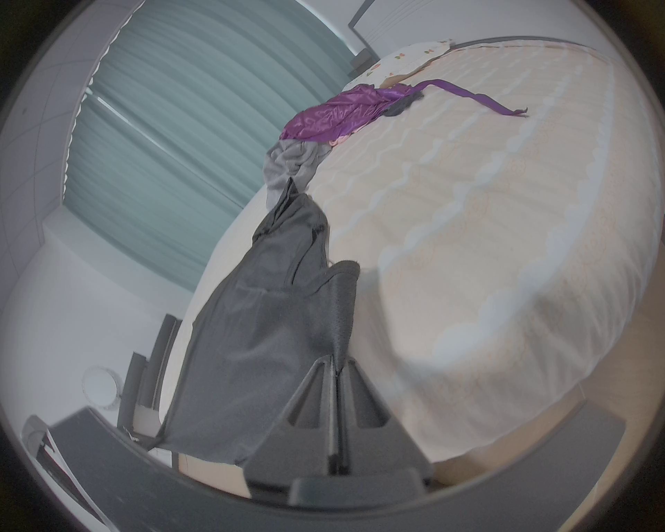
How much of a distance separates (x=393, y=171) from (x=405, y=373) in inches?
8.00

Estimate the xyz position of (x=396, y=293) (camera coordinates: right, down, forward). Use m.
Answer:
(0.043, 0.019, 0.116)

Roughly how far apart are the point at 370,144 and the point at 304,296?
11.13 inches

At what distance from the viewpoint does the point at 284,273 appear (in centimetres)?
23.1

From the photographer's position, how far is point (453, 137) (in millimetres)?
150

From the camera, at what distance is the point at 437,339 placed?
0.08 meters

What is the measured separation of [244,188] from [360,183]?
1.69 m

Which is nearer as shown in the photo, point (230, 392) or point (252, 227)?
point (230, 392)

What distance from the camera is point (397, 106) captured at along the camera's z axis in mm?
279

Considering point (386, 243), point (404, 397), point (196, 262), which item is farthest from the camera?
point (196, 262)

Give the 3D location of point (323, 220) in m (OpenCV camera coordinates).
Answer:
(-0.012, -0.059, 0.227)

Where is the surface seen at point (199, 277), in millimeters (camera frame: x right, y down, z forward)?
(-1863, 157, 2155)

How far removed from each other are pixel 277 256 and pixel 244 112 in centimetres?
160.6

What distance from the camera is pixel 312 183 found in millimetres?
367

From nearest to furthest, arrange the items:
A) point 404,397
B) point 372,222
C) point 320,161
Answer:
point 404,397 < point 372,222 < point 320,161

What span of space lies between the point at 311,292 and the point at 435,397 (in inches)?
5.12

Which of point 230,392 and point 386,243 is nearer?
point 386,243

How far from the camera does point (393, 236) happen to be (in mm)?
144

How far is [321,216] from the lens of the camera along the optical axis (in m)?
0.24

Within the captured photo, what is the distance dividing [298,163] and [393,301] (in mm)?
408

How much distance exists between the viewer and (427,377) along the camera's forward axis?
0.08 m

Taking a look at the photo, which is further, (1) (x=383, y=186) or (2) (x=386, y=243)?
(1) (x=383, y=186)

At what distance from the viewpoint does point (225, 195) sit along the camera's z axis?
1528mm
